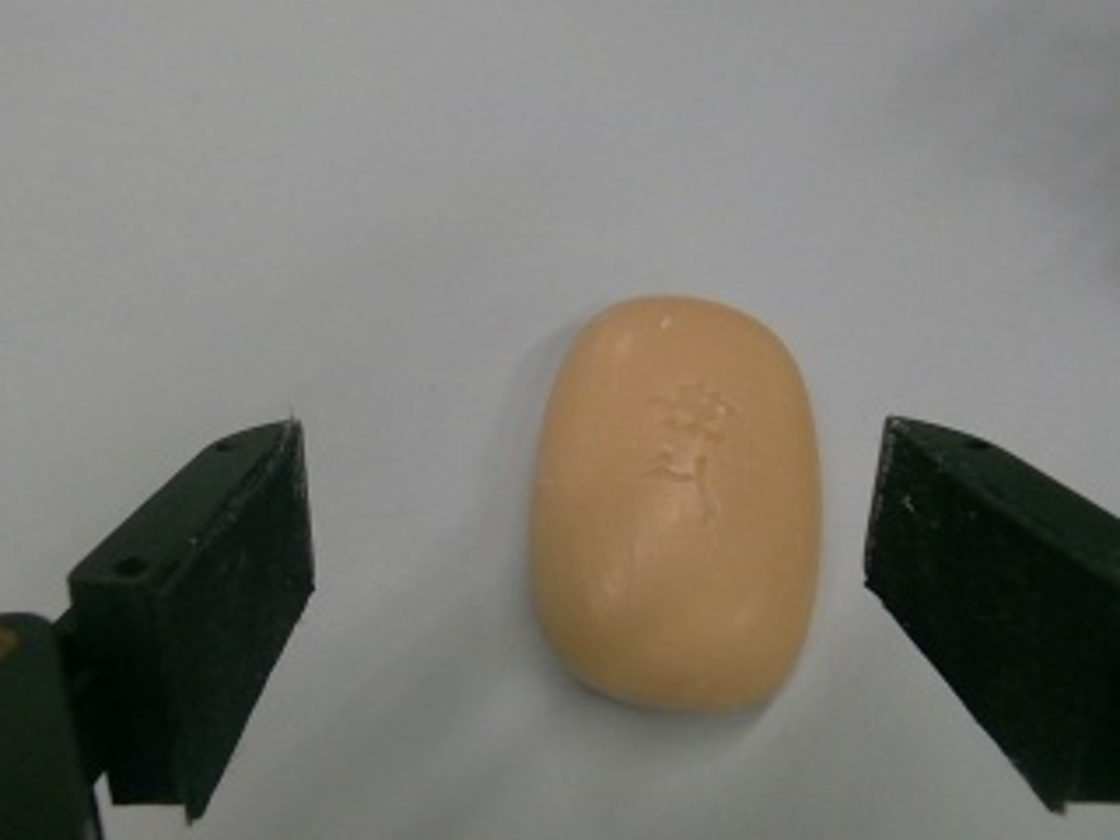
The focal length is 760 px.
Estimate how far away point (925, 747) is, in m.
0.14
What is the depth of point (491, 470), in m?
0.17
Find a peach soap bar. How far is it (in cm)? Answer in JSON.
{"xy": [677, 502], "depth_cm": 14.1}
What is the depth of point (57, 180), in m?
0.22
